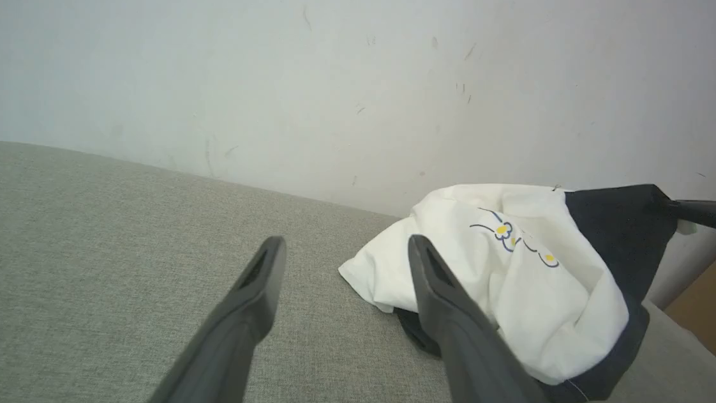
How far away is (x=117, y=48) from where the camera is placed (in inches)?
17.74

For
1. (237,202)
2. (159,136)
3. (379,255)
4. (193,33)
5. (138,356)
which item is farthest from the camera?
(159,136)

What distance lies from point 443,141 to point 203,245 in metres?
0.453

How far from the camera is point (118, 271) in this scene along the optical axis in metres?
0.233

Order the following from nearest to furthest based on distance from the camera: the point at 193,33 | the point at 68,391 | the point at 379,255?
the point at 68,391 → the point at 379,255 → the point at 193,33

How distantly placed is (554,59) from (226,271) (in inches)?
24.08

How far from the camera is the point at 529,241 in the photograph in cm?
23.9

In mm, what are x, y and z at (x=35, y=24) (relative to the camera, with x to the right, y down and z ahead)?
(-456, -250, 419)

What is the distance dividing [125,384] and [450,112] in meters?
0.556

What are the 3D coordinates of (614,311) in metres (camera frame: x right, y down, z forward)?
(0.170, 0.073, 0.205)

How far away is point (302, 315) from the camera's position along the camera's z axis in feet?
0.811

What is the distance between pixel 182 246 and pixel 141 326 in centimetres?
8.8

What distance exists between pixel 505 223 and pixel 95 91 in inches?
23.49

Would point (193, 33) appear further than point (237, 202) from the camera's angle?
Yes

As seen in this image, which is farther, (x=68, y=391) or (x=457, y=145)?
(x=457, y=145)

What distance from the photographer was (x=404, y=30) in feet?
1.608

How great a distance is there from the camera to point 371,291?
0.275 m

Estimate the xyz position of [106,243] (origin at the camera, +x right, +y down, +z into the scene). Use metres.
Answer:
(-0.207, 0.034, 0.256)

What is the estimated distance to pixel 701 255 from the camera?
2.771ft

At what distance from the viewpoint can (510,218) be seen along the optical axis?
26.9 centimetres

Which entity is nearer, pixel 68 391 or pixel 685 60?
pixel 68 391

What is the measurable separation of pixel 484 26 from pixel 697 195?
0.719 m

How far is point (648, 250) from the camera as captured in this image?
0.842 ft
